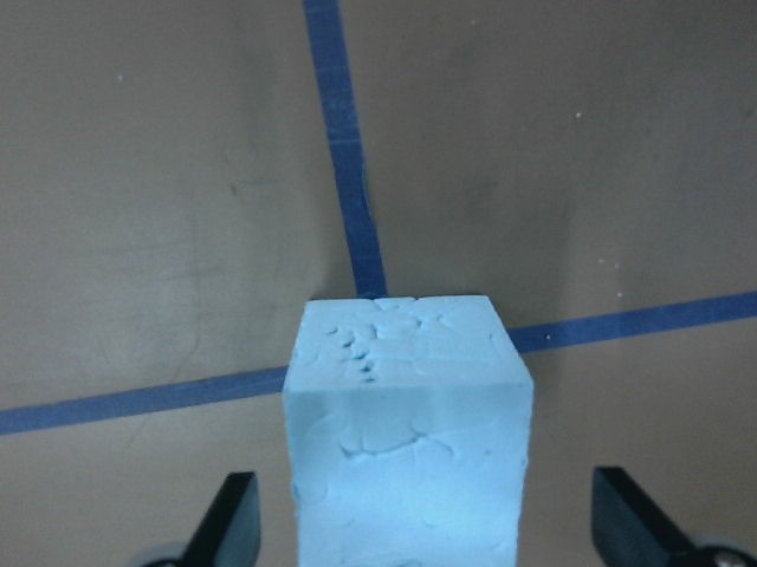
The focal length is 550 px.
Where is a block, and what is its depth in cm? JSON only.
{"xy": [408, 438], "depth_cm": 13.4}
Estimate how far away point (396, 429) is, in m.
0.13
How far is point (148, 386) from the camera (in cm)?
19.3
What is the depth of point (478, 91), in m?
0.16
